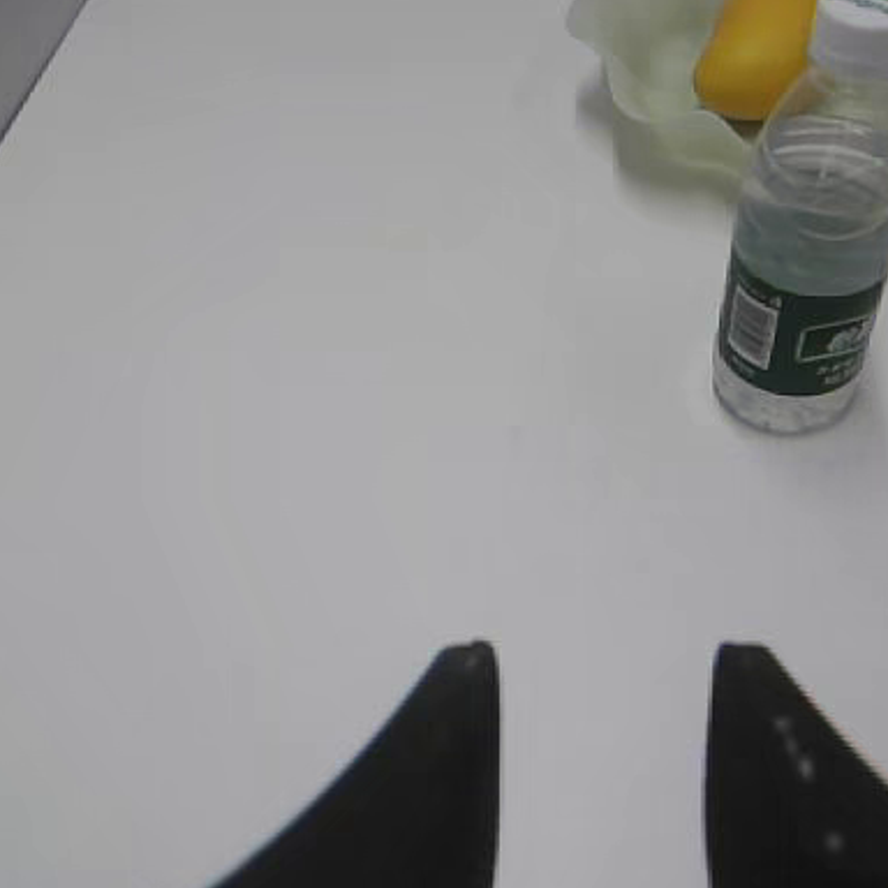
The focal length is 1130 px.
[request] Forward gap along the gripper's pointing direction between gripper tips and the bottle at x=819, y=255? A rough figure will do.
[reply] about 28 cm
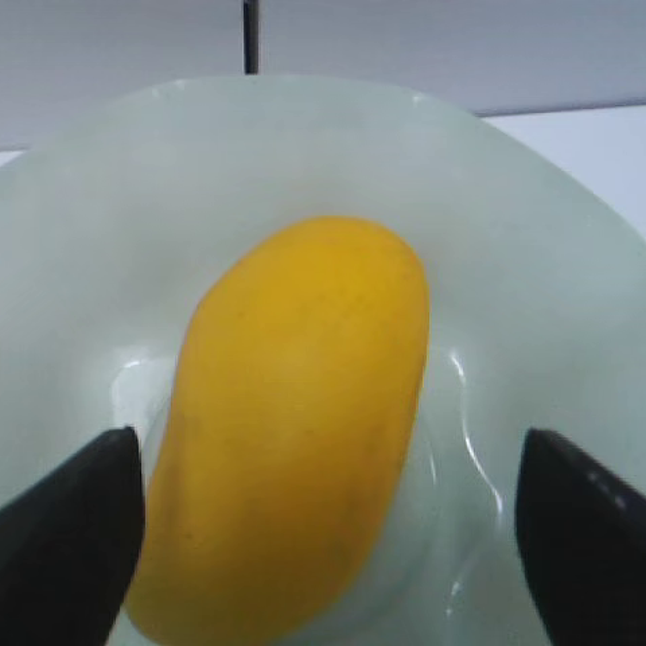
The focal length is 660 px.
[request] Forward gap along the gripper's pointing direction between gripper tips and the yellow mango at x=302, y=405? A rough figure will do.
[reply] about 4 cm
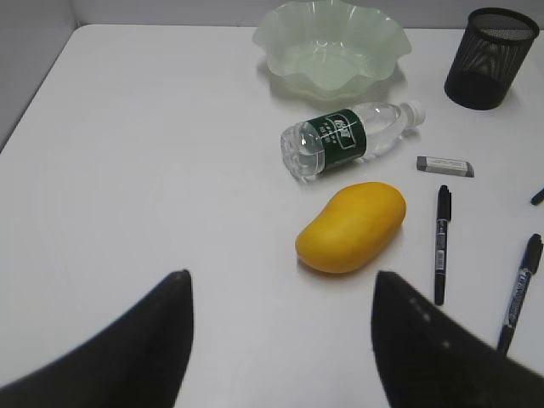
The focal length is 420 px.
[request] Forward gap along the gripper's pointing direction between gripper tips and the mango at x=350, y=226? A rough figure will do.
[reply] about 23 cm
